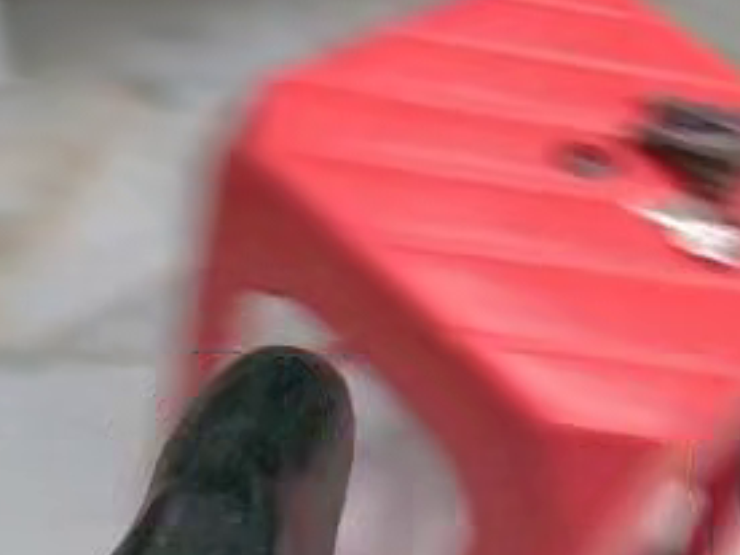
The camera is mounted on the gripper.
Point column 282, row 87 and point column 12, row 390 differ in depth, and the closer of them is point column 282, row 87.
Point column 591, row 97 lies at roughly 57 cm from the camera.
The estimated depth of point column 467, row 320 from the camera is 46 cm.
Relative to the camera, point column 438, row 116 sits at a depth of 55 cm.
In this image, the depth of point column 623, row 505 is roughly 43 cm.
The camera depth at point column 416, row 180 is 51 cm.
